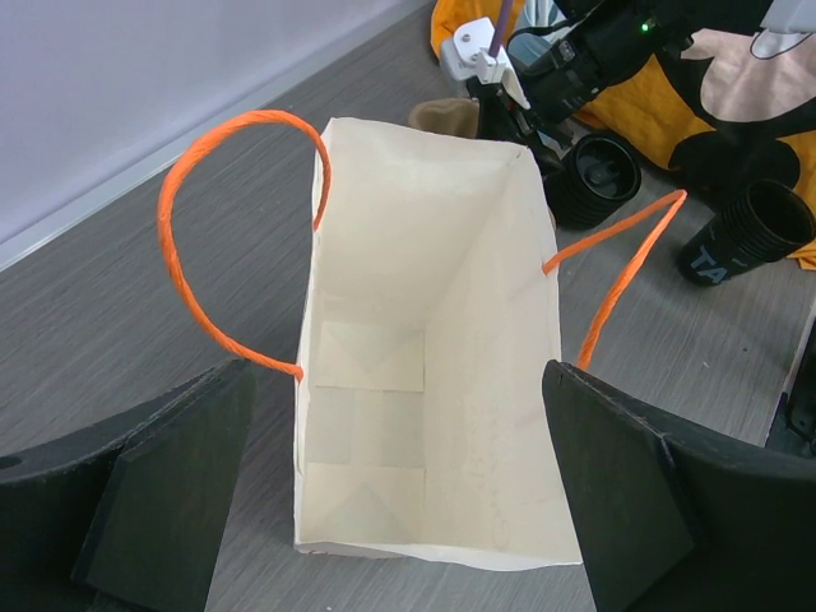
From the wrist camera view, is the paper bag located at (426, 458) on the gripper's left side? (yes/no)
no

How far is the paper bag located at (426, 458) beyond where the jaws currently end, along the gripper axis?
For the fingertips to be even with the paper bag located at (426, 458), the arm must advance 0.108 m.

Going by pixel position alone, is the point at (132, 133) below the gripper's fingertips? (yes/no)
No.

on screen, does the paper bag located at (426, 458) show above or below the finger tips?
In the picture, the paper bag located at (426, 458) is below the finger tips.

